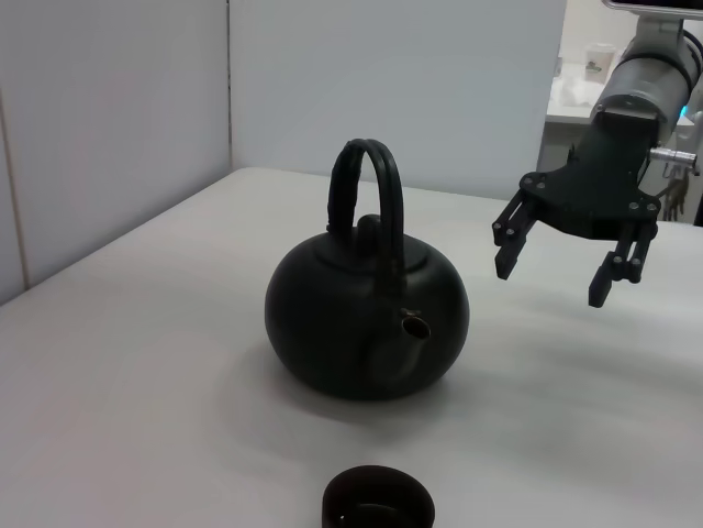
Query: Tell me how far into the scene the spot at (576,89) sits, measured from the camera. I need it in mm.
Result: 1839 millimeters
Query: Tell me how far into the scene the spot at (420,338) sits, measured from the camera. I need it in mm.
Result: 351 millimeters
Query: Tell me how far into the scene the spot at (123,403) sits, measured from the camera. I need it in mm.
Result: 415 millimeters
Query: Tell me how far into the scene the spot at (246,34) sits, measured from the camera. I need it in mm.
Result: 835 millimeters
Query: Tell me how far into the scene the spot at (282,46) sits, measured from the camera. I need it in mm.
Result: 833 millimeters
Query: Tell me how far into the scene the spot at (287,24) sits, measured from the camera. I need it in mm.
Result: 821 millimeters
